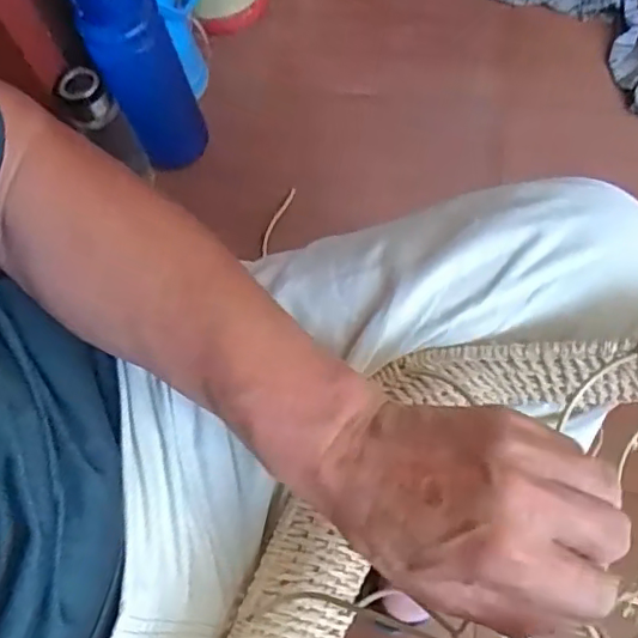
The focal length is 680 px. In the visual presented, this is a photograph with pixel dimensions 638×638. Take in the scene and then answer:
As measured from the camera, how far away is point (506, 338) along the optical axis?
0.376 metres

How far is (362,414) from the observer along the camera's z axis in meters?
0.312

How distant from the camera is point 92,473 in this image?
0.360 meters

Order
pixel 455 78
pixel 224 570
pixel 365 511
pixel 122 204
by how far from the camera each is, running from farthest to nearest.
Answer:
pixel 455 78 → pixel 224 570 → pixel 122 204 → pixel 365 511

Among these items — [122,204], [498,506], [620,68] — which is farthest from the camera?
[620,68]

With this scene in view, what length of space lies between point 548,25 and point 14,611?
1.152 meters

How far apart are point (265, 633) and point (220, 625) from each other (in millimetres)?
28

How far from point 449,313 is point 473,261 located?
3.1cm

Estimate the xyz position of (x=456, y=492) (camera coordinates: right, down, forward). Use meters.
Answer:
(0.057, 0.071, 0.274)

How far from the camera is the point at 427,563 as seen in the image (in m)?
0.276

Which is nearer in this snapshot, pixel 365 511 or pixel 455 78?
pixel 365 511

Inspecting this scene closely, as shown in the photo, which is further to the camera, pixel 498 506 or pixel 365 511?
pixel 365 511

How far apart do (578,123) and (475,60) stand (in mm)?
211

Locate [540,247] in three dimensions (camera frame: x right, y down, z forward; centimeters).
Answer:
(12.2, -4.0, 36.8)

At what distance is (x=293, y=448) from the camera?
1.029 ft

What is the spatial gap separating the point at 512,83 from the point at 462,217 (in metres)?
0.852

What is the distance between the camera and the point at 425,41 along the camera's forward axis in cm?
117.9

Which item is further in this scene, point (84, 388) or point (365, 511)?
point (84, 388)

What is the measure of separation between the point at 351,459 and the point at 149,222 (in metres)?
0.160

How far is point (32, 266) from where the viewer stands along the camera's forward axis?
1.199 ft

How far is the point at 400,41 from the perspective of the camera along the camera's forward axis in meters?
1.130

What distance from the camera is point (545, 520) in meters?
0.266

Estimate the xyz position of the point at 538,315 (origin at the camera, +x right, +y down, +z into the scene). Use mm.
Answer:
(123, -2, 374)
